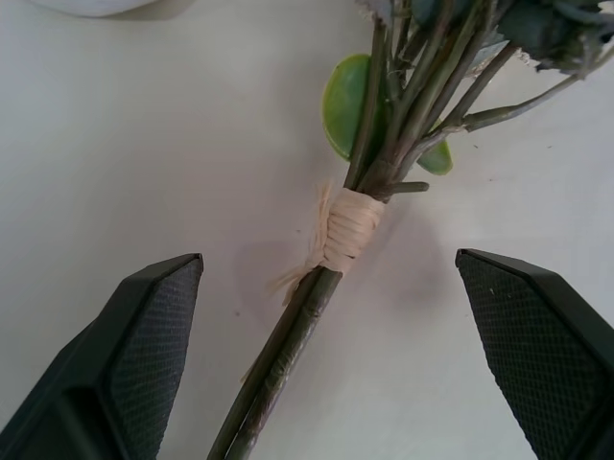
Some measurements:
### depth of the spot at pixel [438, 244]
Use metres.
0.118 m.

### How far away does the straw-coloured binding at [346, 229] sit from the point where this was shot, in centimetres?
9.9 cm.

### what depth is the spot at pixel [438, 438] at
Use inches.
4.2 in.

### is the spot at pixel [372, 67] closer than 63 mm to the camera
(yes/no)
No.

